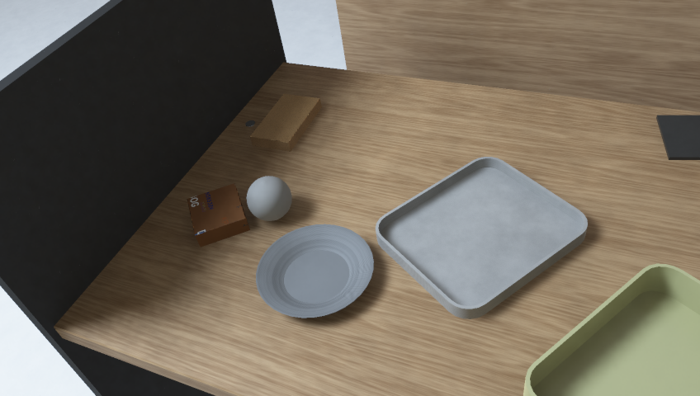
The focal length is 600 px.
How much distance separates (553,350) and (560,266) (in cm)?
17.0

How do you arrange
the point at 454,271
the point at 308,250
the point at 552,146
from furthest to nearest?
the point at 552,146
the point at 308,250
the point at 454,271

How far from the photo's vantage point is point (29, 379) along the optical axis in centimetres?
166.3

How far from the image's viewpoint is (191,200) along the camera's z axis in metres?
0.949

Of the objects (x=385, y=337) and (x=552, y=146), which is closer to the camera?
(x=385, y=337)

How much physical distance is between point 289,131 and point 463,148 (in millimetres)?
302

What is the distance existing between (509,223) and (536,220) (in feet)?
0.122

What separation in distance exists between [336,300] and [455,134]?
0.389 meters

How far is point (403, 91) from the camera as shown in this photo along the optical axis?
1135 millimetres

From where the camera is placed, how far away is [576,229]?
32.85 inches

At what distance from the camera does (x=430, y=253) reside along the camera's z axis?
839 millimetres

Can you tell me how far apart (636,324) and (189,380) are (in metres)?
0.552

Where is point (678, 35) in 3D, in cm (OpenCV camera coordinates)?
(66.1, -32.6, 121.2)

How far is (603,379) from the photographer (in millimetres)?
675

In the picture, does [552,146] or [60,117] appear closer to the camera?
[60,117]

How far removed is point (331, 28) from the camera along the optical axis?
9.396 feet

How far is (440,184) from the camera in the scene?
2.995 ft

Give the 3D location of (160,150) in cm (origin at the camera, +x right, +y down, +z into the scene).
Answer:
(-30.6, -7.7, 97.3)

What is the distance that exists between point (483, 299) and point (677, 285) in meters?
0.228

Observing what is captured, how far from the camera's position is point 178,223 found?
95.6cm

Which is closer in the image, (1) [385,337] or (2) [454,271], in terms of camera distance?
(1) [385,337]

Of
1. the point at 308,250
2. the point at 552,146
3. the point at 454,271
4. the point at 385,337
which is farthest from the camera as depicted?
the point at 552,146

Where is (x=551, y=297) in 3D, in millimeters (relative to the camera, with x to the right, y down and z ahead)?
(255, 126, 765)
